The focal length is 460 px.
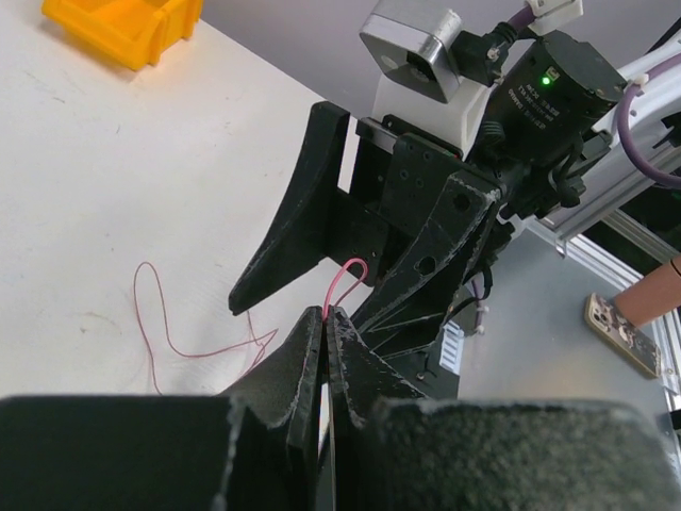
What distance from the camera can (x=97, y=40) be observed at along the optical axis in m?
0.53

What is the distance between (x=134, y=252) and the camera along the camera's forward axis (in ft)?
1.44

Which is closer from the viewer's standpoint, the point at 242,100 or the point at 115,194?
the point at 115,194

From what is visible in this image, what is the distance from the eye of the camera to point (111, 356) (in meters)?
0.38

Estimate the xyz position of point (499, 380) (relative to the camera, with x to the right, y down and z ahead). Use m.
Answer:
(0.200, 0.157, 0.581)

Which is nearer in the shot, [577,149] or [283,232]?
[283,232]

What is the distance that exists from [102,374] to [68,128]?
272mm

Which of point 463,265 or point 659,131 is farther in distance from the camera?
point 659,131

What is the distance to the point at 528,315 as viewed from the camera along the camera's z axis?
67.8 cm

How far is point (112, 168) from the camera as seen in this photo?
0.48 metres

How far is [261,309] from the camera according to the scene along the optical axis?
1.544 ft

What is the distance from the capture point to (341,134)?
0.807 ft

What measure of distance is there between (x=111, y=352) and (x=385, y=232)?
26.5 centimetres

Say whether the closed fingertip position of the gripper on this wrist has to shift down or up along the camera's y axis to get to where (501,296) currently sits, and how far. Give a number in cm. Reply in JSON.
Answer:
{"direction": "down", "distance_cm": 4.0}

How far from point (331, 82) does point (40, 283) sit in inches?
20.96

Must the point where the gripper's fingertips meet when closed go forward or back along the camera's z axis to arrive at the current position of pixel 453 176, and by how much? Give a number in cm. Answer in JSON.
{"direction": "forward", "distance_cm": 6.0}

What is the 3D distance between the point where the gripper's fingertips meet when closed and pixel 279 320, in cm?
33.3

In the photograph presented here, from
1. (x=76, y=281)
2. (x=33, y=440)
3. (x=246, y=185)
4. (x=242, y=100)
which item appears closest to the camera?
(x=33, y=440)

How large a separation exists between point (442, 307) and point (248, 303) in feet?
0.35

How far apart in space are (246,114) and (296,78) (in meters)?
0.17

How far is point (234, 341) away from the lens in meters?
0.44

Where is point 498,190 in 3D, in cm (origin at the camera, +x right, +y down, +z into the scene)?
(7.0, -2.9, 20.7)

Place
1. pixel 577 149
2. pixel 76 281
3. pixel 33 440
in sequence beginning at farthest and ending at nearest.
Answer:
pixel 76 281
pixel 577 149
pixel 33 440

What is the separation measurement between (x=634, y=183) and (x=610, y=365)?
0.919 ft

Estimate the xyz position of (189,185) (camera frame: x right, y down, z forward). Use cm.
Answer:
(-16.8, -7.8, 51.4)

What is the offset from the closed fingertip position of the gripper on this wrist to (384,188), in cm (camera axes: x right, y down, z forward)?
(2.7, -5.5, 9.9)

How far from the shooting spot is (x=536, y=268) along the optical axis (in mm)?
752
